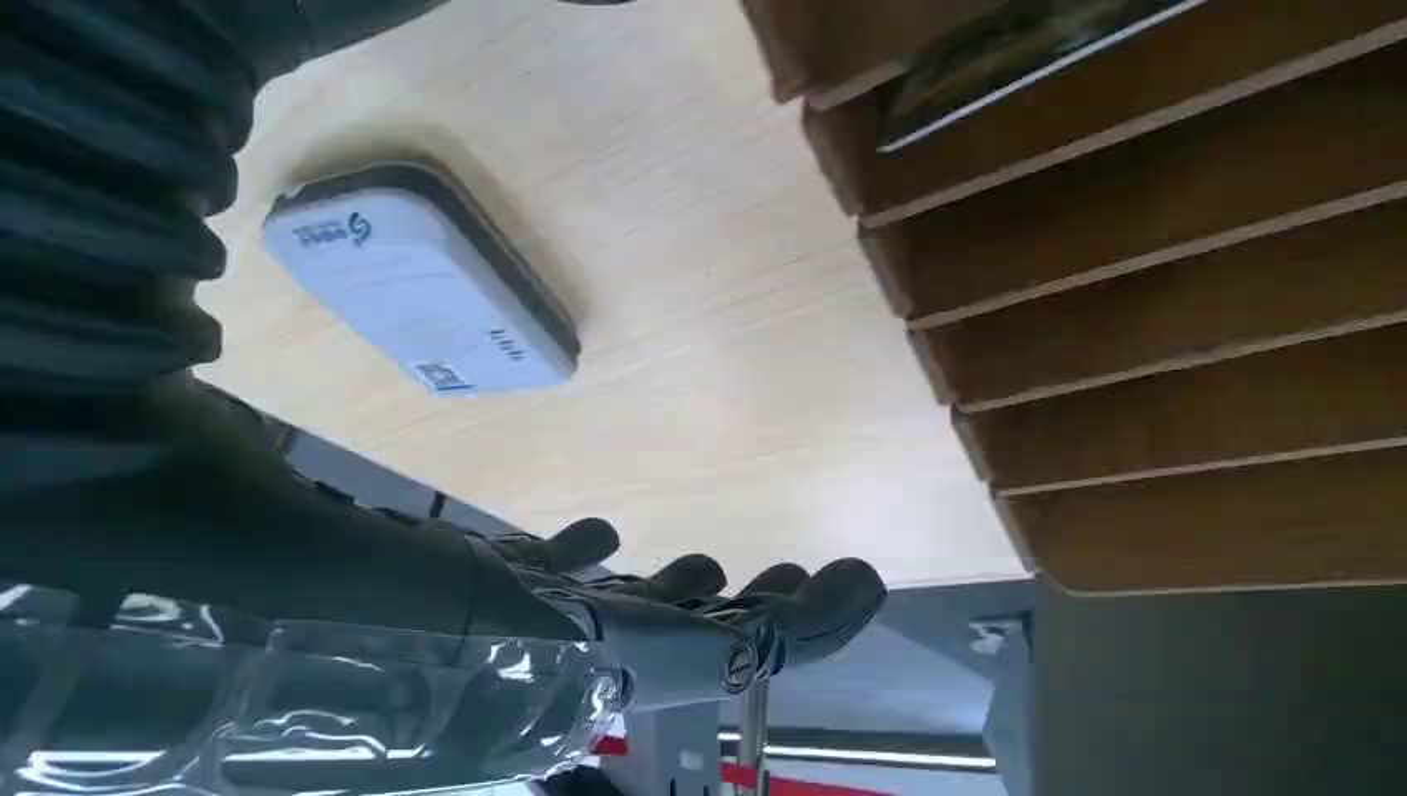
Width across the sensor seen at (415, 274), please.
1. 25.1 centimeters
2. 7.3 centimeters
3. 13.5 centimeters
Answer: 3.
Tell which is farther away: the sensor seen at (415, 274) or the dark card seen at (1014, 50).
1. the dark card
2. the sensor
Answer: 2.
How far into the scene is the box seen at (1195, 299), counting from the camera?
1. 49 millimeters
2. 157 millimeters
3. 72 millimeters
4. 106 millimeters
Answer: 2.
